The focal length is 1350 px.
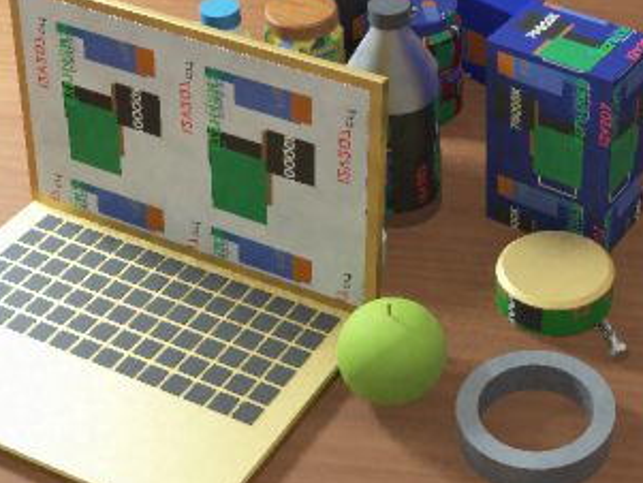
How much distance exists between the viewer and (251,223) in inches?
38.70

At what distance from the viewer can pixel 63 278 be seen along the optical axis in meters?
1.025

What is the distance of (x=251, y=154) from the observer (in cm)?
95.2

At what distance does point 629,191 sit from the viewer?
3.290 feet

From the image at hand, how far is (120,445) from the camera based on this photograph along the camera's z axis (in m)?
0.897

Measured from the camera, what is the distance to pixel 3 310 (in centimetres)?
100.4

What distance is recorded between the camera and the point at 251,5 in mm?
1336

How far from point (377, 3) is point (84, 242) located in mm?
288

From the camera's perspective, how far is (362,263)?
94.3cm

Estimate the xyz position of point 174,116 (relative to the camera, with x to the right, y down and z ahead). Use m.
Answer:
(-0.102, -0.088, 0.975)

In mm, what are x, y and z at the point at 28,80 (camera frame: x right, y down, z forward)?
(-214, -120, 1039)
